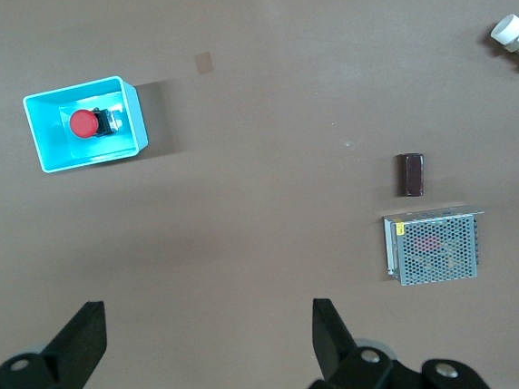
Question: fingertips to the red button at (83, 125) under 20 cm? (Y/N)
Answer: N

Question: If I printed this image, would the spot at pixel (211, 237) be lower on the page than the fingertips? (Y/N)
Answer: N

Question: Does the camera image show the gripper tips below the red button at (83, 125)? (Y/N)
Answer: Y

